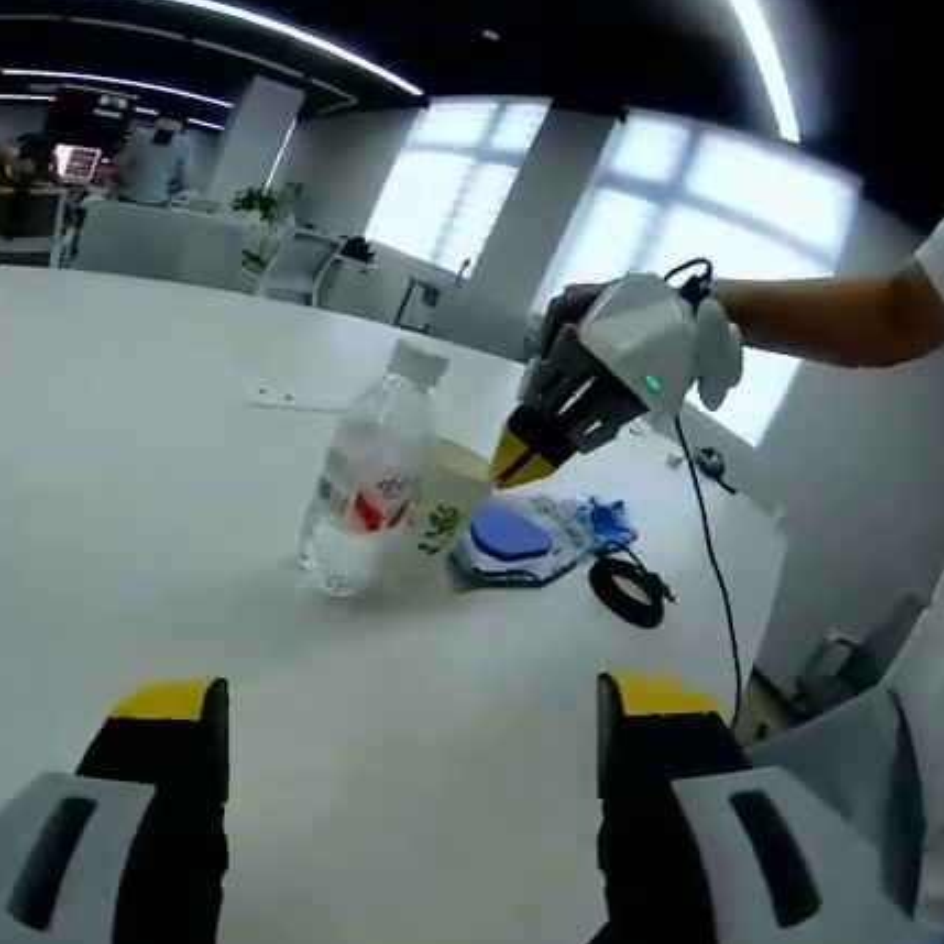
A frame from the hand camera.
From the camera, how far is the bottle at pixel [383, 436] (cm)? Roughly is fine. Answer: I'd estimate 26 cm.
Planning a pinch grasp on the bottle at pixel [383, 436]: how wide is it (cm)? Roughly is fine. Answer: Close to 6 cm.
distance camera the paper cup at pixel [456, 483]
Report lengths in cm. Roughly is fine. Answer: The depth is 32 cm.
